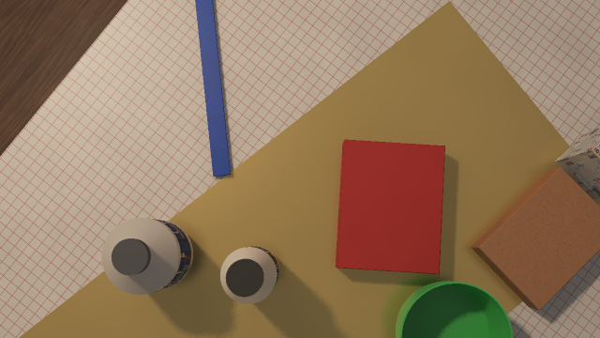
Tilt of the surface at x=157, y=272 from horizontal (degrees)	53 deg
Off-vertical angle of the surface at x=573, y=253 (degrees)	90 deg
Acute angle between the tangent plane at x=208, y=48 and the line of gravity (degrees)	90 deg
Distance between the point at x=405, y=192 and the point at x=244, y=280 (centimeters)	20.4 cm
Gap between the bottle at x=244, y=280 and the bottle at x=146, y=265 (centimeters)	3.9 cm
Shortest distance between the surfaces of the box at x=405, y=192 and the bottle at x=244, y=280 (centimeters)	5.6 cm
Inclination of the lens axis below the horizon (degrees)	85 deg
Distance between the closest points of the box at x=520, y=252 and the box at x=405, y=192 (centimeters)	3.6 cm
